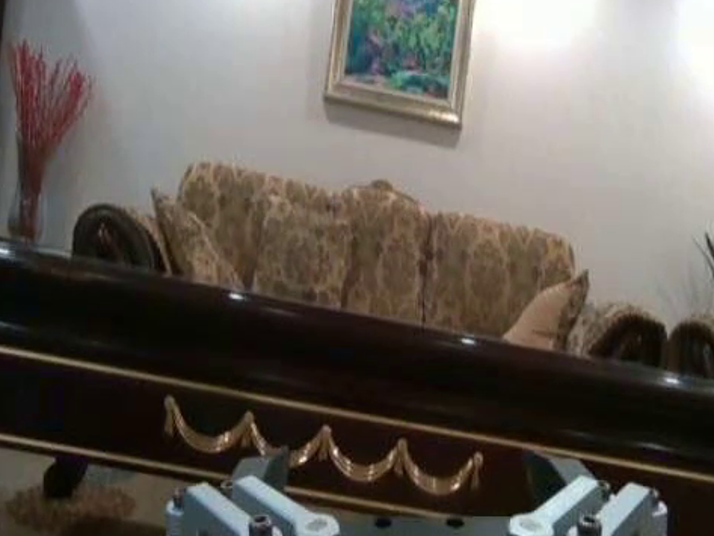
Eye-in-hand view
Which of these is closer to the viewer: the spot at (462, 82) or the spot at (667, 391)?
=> The spot at (667, 391).
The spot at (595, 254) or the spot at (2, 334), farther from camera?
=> The spot at (595, 254).
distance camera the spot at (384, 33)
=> 2.81 metres.
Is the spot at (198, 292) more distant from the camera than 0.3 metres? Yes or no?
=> Yes.
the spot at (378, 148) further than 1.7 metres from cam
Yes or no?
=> Yes.
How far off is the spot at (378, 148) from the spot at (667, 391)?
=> 2.26 metres.
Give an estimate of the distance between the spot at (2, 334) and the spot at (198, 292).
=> 0.29 metres.
